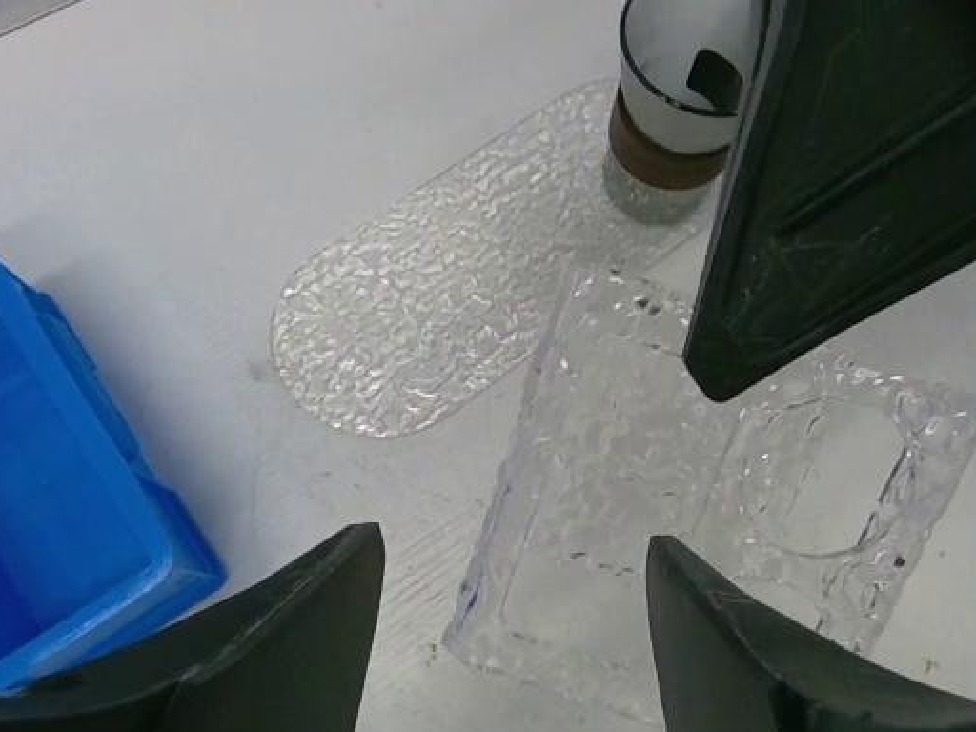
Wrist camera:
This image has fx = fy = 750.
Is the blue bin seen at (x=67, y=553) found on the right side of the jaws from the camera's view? nope
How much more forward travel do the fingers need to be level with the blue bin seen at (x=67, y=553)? 0.113 metres
